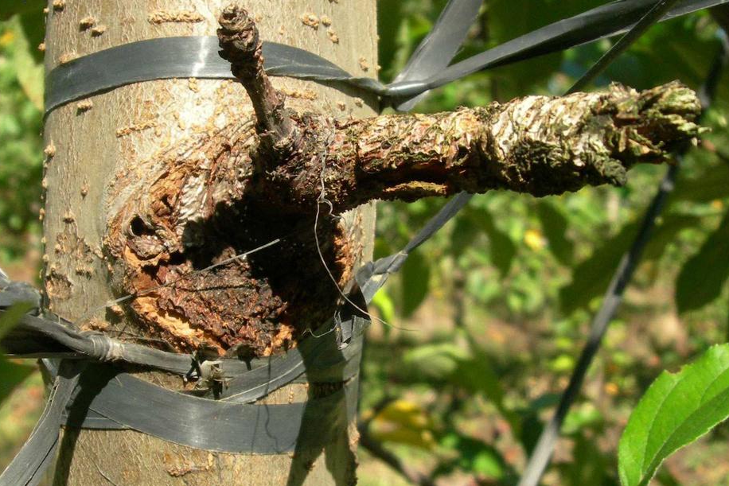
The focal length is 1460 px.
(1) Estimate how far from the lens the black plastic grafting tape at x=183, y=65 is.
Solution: about 34.5 centimeters
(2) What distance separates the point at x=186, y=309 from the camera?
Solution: about 34.0 centimeters
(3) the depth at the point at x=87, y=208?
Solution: about 35.1 centimeters
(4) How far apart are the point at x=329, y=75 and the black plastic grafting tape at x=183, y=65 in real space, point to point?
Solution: about 3.7 centimeters
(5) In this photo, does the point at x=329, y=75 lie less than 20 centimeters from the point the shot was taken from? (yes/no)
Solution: no
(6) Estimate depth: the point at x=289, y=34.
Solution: about 35.6 centimeters
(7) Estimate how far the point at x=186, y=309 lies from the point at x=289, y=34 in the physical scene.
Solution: about 7.2 centimeters
